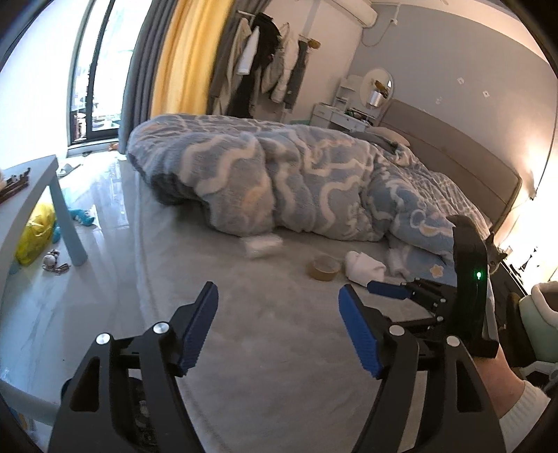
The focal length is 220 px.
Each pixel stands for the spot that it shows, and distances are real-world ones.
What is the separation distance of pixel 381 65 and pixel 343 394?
2.780 meters

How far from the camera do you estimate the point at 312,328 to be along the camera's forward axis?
24.7cm

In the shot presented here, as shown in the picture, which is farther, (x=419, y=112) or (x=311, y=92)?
(x=311, y=92)

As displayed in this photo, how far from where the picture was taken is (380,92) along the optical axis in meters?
1.794

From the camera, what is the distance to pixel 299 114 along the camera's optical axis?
220.2cm

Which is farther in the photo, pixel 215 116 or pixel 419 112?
pixel 419 112

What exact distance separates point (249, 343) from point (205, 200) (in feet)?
0.621

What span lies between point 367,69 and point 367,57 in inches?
7.50

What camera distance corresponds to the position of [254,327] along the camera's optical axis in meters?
0.228

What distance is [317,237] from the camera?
0.427 m

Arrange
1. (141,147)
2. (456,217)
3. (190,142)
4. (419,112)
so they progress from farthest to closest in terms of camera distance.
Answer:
(419,112), (456,217), (141,147), (190,142)

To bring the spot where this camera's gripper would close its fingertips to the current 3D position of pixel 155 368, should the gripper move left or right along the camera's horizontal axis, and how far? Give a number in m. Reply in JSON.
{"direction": "left", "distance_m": 0.039}

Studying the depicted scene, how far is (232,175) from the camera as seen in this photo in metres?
0.269

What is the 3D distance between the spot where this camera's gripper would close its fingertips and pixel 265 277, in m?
0.173

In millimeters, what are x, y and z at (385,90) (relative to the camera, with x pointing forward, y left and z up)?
(1748, -1186, 1536)

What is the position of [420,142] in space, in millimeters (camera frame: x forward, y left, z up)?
(1456, -1259, 779)

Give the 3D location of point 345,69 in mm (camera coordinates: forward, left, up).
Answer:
(1990, -836, 1996)

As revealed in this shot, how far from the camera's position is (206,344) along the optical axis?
0.197m

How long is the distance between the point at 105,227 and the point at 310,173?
3.218 ft

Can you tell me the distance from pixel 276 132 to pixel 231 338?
0.390 m

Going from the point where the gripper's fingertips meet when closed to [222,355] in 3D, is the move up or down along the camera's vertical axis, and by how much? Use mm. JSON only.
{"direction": "down", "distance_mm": 94}

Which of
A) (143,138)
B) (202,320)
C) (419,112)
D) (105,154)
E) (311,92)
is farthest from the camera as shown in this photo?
(311,92)

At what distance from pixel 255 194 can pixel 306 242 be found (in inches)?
6.13

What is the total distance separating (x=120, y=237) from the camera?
782 millimetres

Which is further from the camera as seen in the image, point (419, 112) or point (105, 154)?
point (419, 112)

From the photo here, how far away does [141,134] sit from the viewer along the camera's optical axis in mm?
563

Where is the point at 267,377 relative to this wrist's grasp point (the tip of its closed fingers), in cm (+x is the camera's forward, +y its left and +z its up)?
(5.0, 1.0, -11.4)
